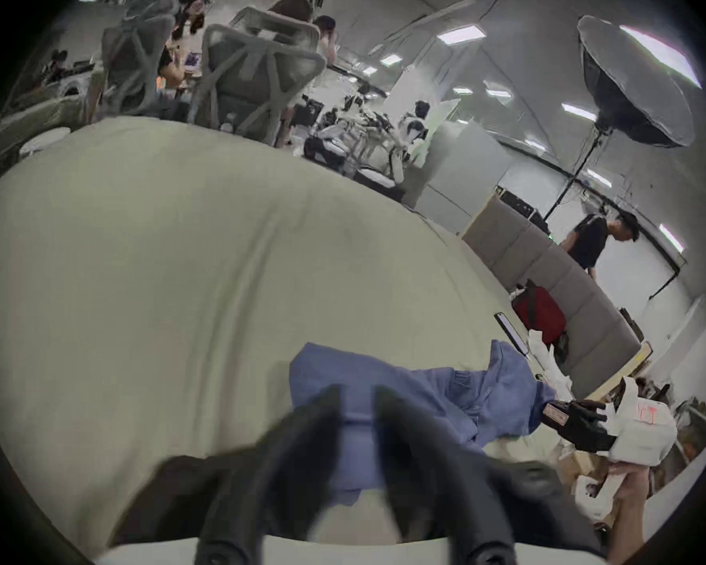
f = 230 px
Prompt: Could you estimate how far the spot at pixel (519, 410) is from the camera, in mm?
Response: 223 mm

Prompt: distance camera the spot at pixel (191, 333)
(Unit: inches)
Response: 6.3 in

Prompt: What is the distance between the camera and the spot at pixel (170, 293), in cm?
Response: 17.2 cm

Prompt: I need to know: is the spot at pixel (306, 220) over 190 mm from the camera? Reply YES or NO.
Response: YES

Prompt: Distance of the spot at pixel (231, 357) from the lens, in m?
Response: 0.166 m

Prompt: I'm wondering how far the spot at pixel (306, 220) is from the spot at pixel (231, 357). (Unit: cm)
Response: 31.3 cm

